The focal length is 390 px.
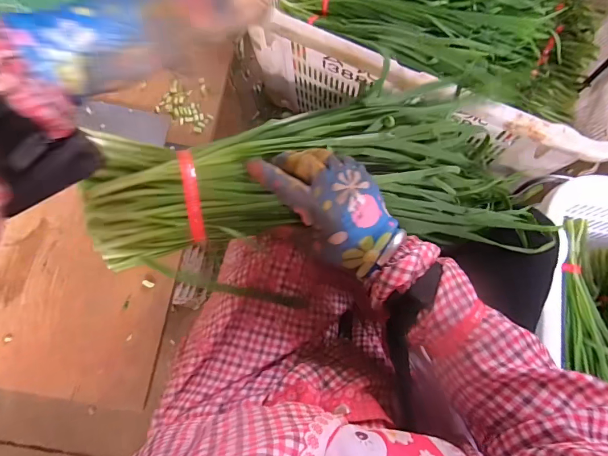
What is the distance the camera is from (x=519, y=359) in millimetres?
314

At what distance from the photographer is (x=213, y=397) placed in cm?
38.0

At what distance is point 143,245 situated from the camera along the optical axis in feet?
1.157

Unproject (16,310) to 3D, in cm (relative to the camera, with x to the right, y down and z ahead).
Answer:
(-40.9, 11.7, 55.3)

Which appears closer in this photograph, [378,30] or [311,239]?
[311,239]

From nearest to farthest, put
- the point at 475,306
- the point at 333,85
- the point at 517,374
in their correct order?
the point at 517,374 → the point at 475,306 → the point at 333,85

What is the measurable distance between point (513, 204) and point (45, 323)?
2.062ft

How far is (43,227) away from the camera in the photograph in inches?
22.70

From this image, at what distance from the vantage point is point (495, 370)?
31.0 cm

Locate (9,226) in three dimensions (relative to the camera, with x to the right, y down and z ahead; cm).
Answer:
(-43.2, -0.3, 57.0)

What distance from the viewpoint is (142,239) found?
0.347 metres

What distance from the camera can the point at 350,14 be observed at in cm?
79.4

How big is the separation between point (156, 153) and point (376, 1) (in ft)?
1.995

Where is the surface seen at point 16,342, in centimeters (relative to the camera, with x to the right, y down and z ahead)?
(-40.2, 16.0, 54.4)

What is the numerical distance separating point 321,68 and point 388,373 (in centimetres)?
50.8

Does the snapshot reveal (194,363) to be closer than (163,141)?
Yes

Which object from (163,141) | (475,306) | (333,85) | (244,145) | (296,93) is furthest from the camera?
(296,93)

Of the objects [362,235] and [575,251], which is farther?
[575,251]

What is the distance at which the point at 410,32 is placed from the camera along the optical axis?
0.709 meters

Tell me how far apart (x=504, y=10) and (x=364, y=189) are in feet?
2.051

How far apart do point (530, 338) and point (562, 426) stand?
0.077m

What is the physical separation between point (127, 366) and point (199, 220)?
30.5 centimetres

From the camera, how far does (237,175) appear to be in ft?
1.177
